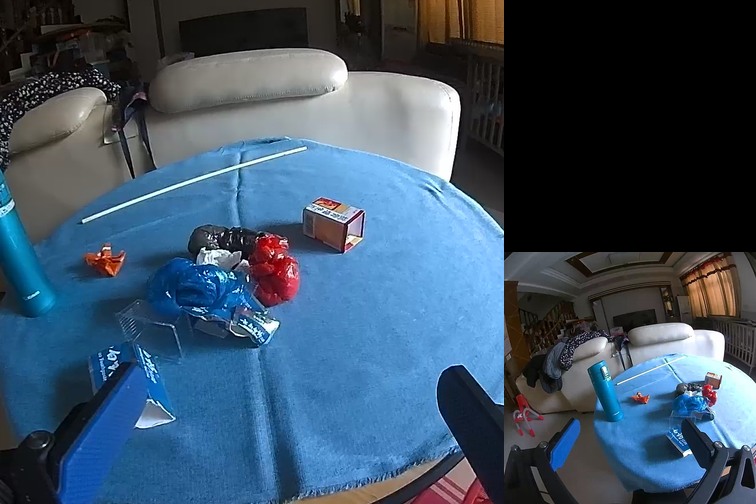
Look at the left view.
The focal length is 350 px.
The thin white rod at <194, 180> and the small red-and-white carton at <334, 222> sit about 0.393 m from each other.
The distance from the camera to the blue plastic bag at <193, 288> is 0.379 m.
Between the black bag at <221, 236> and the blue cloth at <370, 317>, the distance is 0.224 m.
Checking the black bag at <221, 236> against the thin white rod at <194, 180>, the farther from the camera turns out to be the thin white rod.
